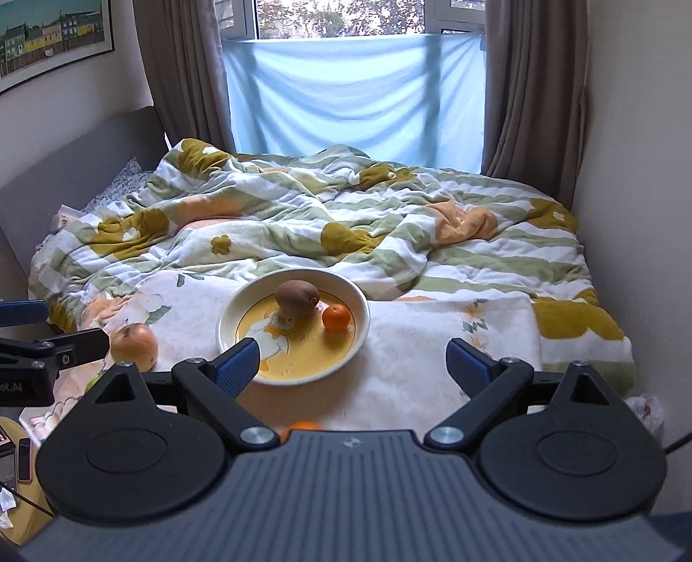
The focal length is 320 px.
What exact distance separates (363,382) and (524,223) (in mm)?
802

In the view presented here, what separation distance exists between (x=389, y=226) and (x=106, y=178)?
1.285 metres

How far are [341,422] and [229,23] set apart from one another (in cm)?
178.3

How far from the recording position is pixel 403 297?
68.5cm

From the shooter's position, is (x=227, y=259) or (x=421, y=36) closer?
(x=227, y=259)

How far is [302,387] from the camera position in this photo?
34.5 centimetres

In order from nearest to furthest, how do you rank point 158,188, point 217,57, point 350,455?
point 350,455 → point 158,188 → point 217,57

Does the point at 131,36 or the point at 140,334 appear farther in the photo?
the point at 131,36

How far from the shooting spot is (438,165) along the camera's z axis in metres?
1.462

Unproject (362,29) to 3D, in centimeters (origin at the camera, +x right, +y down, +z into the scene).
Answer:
(5.5, -107.1, 115.9)

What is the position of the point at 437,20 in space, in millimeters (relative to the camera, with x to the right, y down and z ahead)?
(377, -1066, 1051)

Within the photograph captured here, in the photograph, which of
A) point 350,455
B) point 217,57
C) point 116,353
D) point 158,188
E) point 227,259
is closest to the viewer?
point 350,455

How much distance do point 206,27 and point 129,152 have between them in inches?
28.01

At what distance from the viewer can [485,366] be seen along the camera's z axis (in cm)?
9.8

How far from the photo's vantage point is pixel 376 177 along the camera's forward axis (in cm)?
115.5

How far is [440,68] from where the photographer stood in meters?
1.180

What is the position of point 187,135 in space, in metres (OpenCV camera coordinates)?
(-0.849, -0.688, 1.427)

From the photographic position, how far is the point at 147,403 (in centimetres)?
6.1

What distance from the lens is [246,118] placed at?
1523 mm

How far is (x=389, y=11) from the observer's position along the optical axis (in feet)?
3.545

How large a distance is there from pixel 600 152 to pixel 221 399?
49.36 inches

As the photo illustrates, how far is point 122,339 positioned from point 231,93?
5.002 ft

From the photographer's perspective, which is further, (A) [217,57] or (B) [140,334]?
(A) [217,57]
